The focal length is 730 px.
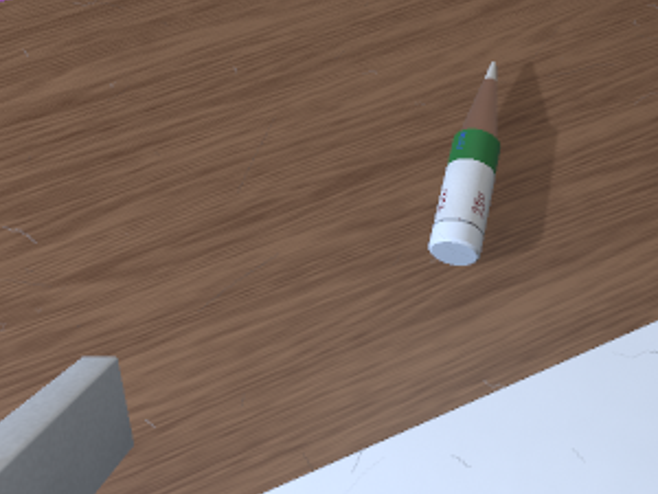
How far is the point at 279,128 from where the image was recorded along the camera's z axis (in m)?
0.306

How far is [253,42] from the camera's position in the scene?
0.332 m

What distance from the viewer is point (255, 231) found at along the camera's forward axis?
0.283m

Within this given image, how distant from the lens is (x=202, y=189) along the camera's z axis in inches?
11.68

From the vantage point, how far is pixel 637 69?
0.951 ft

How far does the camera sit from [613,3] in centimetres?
31.0

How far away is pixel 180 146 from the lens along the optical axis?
1.016ft

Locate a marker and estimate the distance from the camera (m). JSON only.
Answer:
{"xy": [468, 181], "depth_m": 0.255}

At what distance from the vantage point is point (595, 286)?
245 mm
